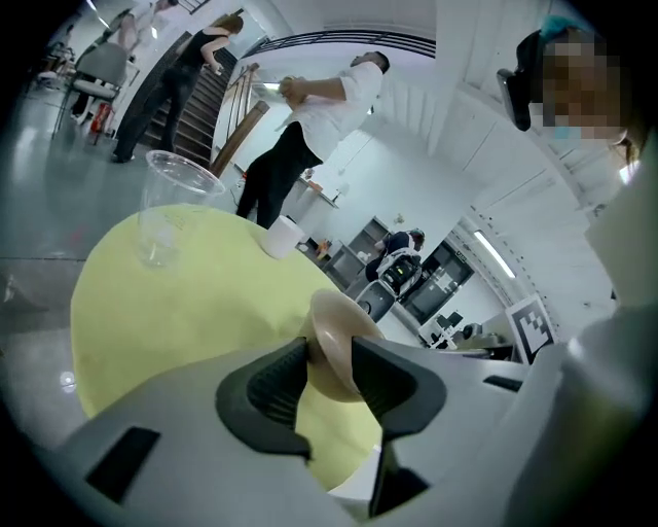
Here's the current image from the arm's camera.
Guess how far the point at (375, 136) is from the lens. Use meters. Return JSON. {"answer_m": 2.120}
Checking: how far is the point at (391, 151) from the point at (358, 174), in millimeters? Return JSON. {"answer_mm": 653}
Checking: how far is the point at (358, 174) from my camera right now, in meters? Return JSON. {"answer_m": 2.236}
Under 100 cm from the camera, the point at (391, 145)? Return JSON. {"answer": false}
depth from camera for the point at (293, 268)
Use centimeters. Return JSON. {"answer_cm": 42.5}
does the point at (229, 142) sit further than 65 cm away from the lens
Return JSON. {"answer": true}
